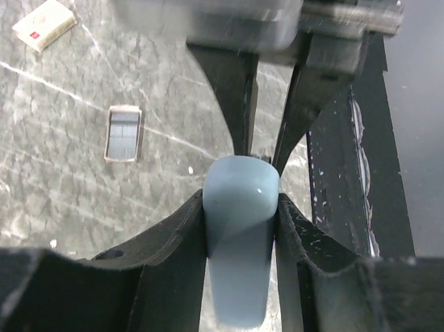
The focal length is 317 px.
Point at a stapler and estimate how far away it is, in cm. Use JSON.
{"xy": [238, 248], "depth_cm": 12.6}
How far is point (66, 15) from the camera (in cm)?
34.3
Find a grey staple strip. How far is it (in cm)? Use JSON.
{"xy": [123, 133], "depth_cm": 32.6}
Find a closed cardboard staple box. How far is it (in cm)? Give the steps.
Position in the image: (44, 25)
Opposite edges: (24, 41), (66, 8)
Size in the image = √((66 - 24)² + (41 - 8)²) = 53 px
Physical size ≈ 5.8 cm
Depth = focal length · physical size / size in the image = 317 · 5.8 / 53 = 34.7 cm
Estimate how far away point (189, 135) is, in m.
0.348
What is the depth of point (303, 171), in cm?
36.4
